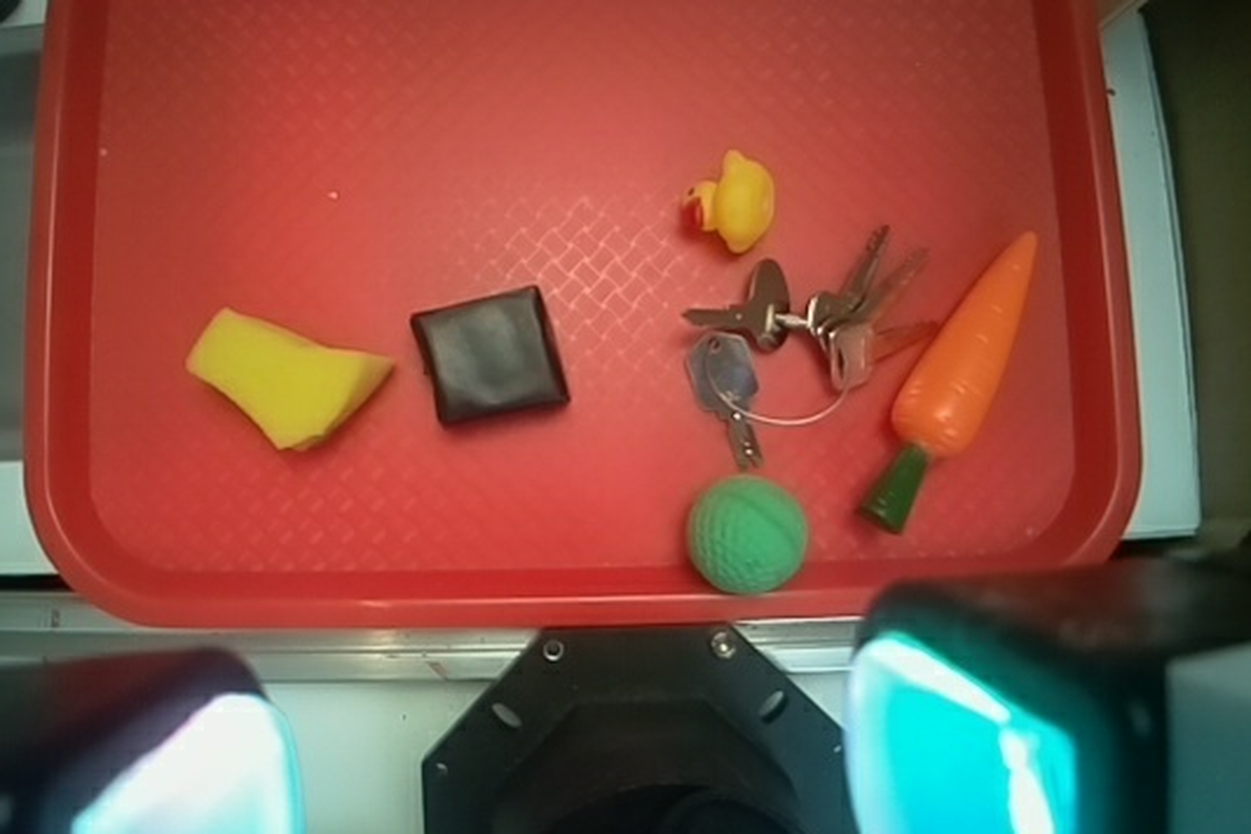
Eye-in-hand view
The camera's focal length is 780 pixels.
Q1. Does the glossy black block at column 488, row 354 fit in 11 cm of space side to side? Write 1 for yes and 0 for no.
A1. 1

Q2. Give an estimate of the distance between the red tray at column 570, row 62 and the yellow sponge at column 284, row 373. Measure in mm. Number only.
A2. 170

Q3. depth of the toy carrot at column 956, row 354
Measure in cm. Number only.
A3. 29.1

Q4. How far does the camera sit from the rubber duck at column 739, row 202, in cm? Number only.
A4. 29.3

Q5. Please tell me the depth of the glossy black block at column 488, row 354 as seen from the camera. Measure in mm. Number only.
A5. 289

